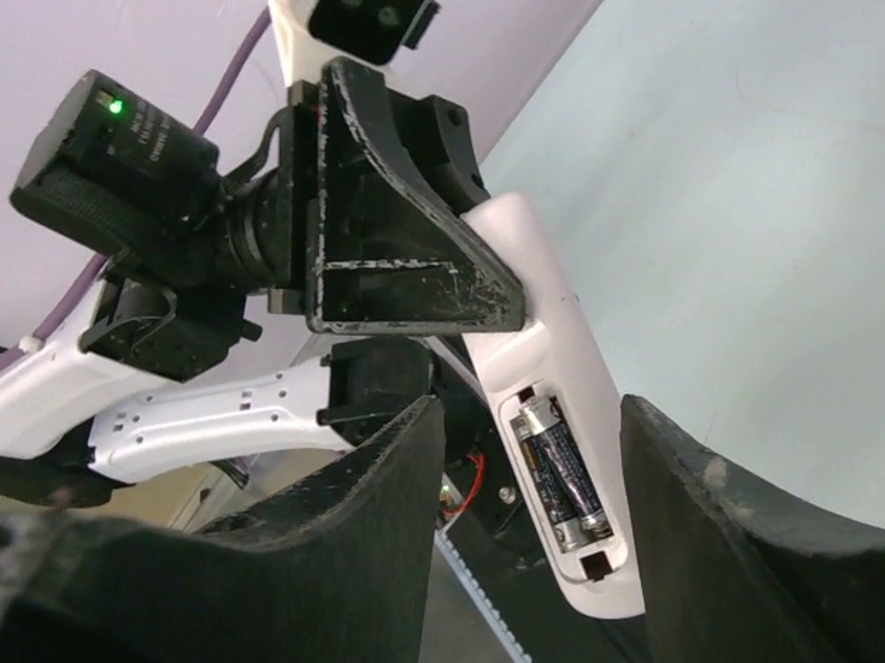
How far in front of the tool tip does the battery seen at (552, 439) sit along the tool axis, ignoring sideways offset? 1.7 centimeters
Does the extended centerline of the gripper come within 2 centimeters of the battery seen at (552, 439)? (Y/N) N
